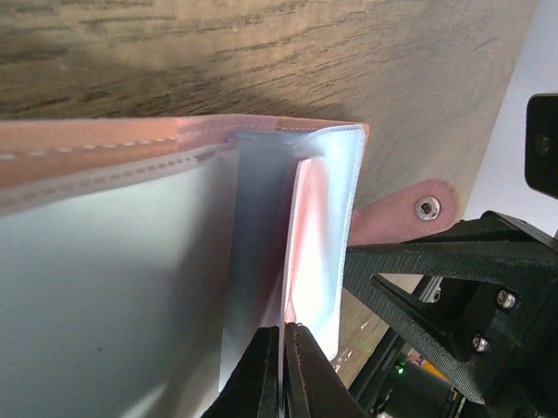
**Question:** Between the spot at (349, 350) and the spot at (371, 199), how far is it (mm)?
**Answer:** 129 millimetres

**Question:** Between the spot at (452, 180) and the spot at (389, 49), how far is it (mm)?
**Answer:** 251 millimetres

**Question:** Between the spot at (243, 215) and the spot at (183, 116), how far is it (mm)?
**Answer:** 29 millimetres

**Question:** Which object lies further away from the lens, the spot at (349, 350) or the spot at (371, 199)?
**Answer:** The spot at (349, 350) is the farther one.

**Question:** I'd like the distance from the camera to the spot at (452, 180). (Unit: mm)
**Answer:** The depth is 350 millimetres.

**Question:** So is the spot at (389, 49) further from the camera than 73 millimetres, would you say? Return a boolean.
**Answer:** True

